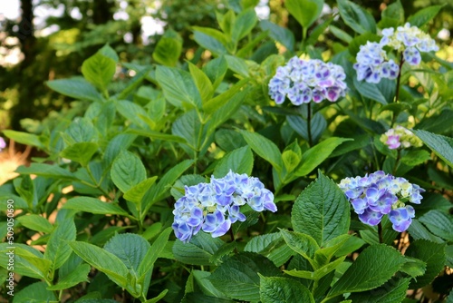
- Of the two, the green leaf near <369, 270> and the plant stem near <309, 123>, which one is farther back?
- the plant stem
